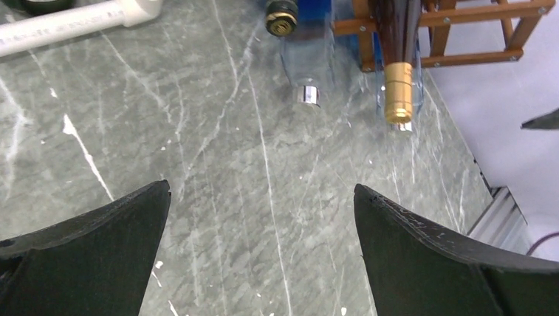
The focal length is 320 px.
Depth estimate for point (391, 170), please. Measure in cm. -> Roughly 52.1 centimeters.
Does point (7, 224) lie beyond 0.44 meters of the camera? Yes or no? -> No.
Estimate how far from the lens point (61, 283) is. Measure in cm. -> Roughly 7.4 centimeters.
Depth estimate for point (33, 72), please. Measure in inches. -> Roughly 12.0 inches.
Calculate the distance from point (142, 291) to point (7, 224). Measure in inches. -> Roughly 9.4 inches.
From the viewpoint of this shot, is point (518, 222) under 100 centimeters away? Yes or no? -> Yes.
